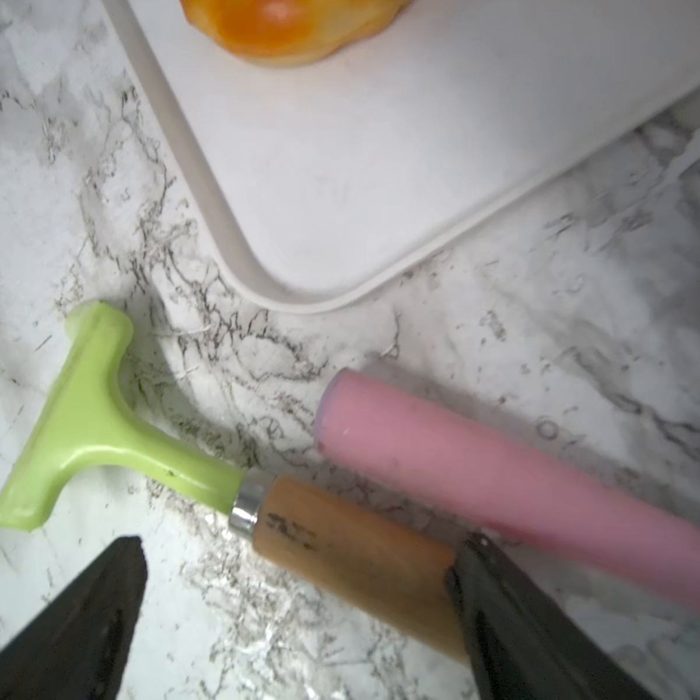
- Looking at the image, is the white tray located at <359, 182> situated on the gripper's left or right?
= right
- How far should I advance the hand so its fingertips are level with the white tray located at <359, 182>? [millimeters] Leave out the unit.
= 80
